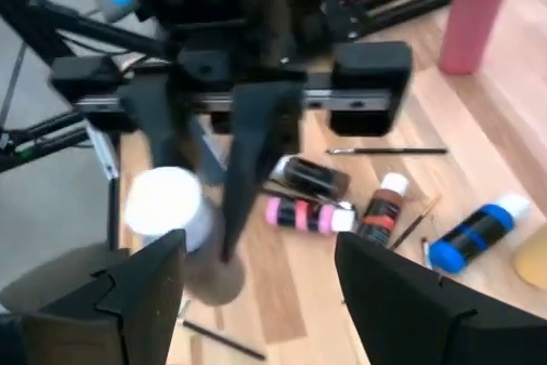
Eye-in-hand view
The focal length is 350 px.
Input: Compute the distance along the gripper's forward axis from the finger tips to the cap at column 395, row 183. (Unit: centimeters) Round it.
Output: approximately 27 cm
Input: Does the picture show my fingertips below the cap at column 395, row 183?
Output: yes
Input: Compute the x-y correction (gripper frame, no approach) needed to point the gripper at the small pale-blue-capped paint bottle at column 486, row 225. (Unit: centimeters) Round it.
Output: 24 cm right and 10 cm down
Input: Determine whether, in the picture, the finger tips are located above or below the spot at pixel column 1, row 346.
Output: above
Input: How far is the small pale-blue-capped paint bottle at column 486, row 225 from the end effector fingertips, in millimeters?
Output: approximately 333 mm
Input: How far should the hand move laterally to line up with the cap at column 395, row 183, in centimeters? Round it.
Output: 17 cm right
